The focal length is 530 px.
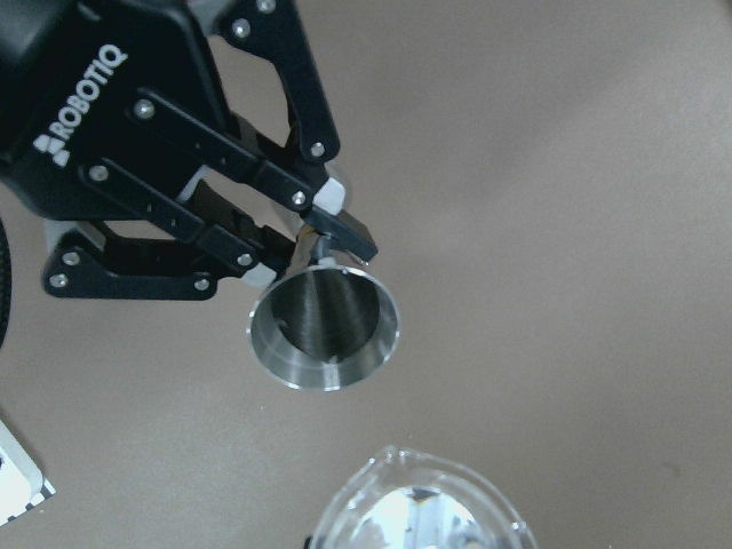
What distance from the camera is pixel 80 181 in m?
0.15

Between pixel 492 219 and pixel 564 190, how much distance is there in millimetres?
48

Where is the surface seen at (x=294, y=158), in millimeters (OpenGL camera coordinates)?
(-24, 38, -173)

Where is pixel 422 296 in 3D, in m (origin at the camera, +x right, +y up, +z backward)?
(0.037, -0.016, -0.354)

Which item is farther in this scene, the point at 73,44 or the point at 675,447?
the point at 675,447

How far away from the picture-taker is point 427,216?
342 mm

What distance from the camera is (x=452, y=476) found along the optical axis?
1.246 ft

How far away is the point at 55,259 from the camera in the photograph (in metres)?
0.17

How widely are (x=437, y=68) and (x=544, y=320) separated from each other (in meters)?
0.18

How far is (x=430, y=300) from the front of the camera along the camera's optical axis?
354mm

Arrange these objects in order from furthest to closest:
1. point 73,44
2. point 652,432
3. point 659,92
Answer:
point 652,432
point 659,92
point 73,44

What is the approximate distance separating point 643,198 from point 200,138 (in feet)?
0.94

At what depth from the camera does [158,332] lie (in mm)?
367

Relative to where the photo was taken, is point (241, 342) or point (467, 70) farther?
point (241, 342)

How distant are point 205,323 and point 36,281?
11.7 centimetres

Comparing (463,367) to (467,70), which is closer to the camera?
(467,70)

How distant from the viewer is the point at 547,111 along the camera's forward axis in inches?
12.78

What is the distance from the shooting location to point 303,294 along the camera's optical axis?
0.17m

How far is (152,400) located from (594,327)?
0.31m

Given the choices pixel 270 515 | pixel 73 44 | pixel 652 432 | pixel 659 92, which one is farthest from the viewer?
pixel 270 515

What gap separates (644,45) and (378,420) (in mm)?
293

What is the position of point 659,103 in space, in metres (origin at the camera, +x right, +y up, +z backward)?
(0.177, 0.103, -0.320)

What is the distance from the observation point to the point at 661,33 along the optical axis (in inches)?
12.26
